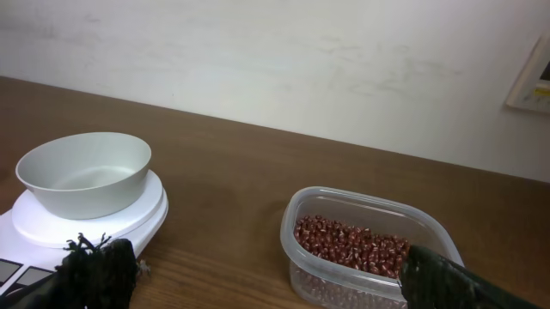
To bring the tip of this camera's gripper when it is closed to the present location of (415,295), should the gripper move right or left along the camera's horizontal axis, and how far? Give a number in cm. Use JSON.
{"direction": "right", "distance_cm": 4.6}

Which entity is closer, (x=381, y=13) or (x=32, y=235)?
(x=32, y=235)

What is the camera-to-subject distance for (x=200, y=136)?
1.841ft

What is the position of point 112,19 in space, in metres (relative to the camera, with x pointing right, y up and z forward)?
(-0.351, 0.295, 0.604)

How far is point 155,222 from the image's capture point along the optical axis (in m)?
0.309

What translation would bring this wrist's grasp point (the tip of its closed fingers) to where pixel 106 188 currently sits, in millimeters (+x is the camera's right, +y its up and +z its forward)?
(-155, 3, 164)

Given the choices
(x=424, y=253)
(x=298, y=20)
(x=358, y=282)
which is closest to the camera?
(x=424, y=253)

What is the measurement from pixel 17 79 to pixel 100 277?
0.919 metres

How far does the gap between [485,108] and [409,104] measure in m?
0.136

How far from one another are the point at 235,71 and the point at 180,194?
319mm

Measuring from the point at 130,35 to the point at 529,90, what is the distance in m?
0.799

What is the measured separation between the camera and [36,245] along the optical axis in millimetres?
261

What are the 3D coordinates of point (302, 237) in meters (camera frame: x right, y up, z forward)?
(0.030, -0.082, 0.275)

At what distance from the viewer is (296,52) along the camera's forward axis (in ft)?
1.833

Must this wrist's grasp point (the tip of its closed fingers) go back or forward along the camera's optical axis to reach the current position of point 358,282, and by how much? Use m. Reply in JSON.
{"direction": "forward", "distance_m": 0.127}

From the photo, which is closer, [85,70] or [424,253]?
[424,253]

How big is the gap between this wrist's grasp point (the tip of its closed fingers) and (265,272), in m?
0.221

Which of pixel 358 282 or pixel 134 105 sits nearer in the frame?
pixel 358 282

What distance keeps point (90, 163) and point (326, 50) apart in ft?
1.455

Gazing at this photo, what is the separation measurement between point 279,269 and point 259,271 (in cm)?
2.3

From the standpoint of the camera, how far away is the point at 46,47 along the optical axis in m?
0.667

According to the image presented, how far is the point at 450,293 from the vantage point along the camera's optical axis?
0.072 metres

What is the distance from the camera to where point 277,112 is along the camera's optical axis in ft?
2.049

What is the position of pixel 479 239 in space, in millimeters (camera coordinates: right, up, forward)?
(291, -120, 388)

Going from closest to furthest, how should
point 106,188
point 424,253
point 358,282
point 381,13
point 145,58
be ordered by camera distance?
point 424,253 → point 358,282 → point 106,188 → point 381,13 → point 145,58

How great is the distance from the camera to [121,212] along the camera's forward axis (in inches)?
11.54

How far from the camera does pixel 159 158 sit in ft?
1.540
